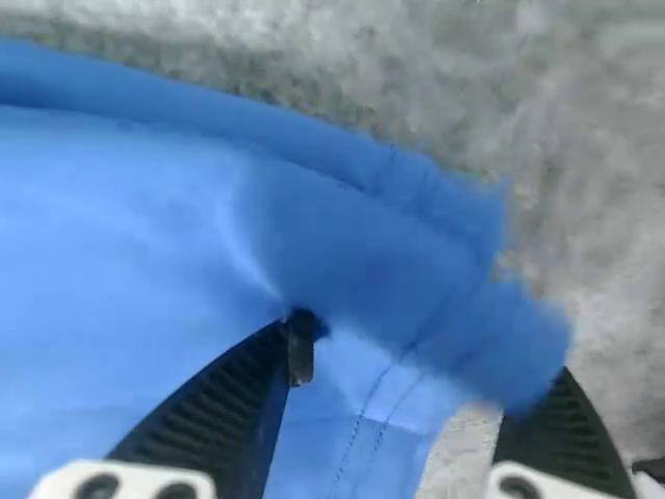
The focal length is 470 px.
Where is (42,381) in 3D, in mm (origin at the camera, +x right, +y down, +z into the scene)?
(-84, 39, 138)

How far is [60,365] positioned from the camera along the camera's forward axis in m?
0.136

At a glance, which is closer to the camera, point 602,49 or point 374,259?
point 602,49

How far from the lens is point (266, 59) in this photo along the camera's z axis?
93 millimetres

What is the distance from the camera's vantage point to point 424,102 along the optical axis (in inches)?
3.84

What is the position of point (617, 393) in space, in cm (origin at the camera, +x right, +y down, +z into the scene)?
(9.7, 5.0, 15.8)

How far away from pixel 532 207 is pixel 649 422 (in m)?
0.115

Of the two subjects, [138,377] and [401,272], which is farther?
[138,377]

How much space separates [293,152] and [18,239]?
7.0 cm

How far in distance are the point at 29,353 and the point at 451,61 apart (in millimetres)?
134

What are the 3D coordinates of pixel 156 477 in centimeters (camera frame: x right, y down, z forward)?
(-2.6, 3.5, 7.2)

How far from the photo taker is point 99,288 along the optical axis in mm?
123

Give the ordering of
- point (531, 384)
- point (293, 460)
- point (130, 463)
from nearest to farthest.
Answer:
point (130, 463) < point (531, 384) < point (293, 460)

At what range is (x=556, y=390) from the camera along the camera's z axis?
3.89 inches

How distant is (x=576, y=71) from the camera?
0.302ft

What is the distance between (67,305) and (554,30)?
0.130 metres

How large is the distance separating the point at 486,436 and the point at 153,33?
170 millimetres

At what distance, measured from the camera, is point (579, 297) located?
0.130 meters

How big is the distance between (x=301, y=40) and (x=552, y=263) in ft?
0.274

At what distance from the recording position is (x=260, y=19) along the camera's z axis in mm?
89

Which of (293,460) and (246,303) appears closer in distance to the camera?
(246,303)

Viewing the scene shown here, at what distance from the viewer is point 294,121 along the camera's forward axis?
0.097m

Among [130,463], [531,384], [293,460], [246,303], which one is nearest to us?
[130,463]
